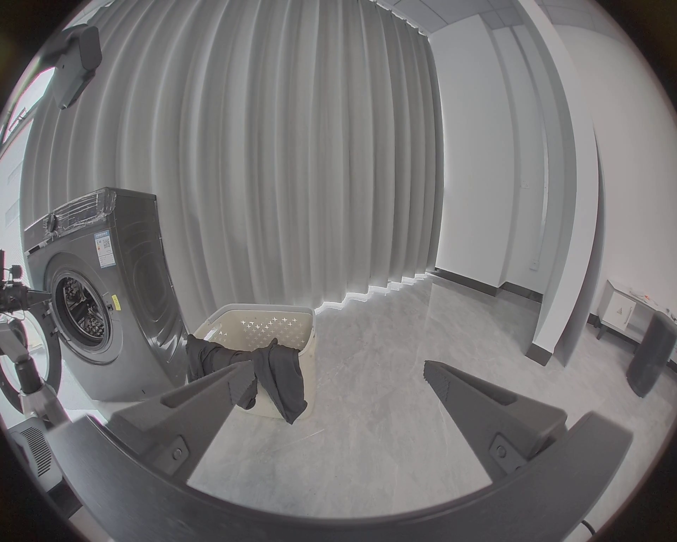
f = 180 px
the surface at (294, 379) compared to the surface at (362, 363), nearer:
the surface at (294, 379)
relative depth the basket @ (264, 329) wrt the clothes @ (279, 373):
0.292 m
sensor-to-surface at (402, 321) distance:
1.149 m
